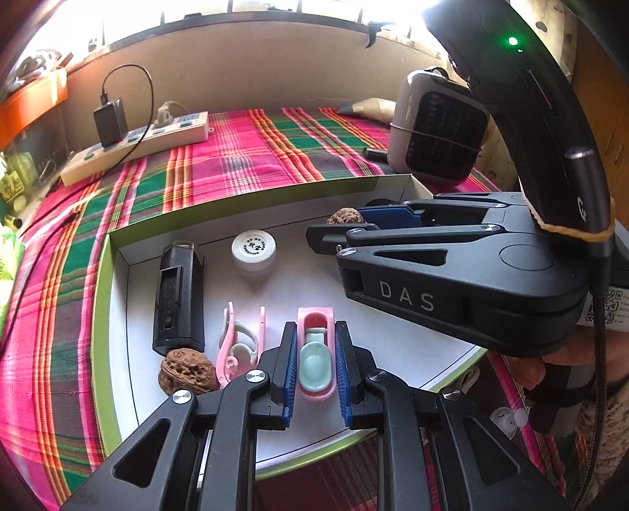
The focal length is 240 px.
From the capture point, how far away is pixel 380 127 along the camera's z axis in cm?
37.7

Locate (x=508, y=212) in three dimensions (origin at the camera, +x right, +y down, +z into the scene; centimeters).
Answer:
(8.5, -2.4, 8.0)

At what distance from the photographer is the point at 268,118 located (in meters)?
0.34

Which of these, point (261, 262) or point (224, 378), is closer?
point (224, 378)

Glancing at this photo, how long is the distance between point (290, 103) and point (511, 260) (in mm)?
535

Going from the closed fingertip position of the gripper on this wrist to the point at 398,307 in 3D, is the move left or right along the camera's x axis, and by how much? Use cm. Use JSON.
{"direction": "right", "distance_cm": 2.6}

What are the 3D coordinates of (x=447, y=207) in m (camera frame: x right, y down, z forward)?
(0.076, -0.034, 0.120)

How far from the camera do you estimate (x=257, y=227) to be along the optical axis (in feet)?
0.55

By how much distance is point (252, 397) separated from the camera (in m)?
0.07

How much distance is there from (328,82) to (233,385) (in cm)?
56.7

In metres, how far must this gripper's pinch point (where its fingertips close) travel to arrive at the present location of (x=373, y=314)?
0.04

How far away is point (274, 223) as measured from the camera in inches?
6.70

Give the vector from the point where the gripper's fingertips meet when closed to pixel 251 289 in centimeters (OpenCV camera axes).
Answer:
(-3.7, -2.1, 1.1)

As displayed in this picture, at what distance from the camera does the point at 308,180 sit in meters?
0.23

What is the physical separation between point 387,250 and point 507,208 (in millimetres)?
69

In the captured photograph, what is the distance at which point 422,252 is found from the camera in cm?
7.2

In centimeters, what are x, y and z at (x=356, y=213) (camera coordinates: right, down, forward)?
(2.7, -3.4, 14.9)

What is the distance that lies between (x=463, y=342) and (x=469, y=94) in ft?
0.80

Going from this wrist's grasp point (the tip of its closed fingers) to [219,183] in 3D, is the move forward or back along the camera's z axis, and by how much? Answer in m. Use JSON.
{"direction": "forward", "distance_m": 0.078}

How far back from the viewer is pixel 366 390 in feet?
0.24

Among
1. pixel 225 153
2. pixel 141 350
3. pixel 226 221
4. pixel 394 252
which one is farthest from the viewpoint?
pixel 225 153

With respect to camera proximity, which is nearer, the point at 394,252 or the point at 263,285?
the point at 394,252

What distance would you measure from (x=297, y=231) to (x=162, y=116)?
28.7cm

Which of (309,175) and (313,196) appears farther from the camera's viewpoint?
(309,175)

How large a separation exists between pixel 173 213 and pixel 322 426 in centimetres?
14.6

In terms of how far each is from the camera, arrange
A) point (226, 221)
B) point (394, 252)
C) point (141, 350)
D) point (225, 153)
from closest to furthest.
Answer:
1. point (394, 252)
2. point (141, 350)
3. point (226, 221)
4. point (225, 153)

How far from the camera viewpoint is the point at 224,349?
0.10 meters
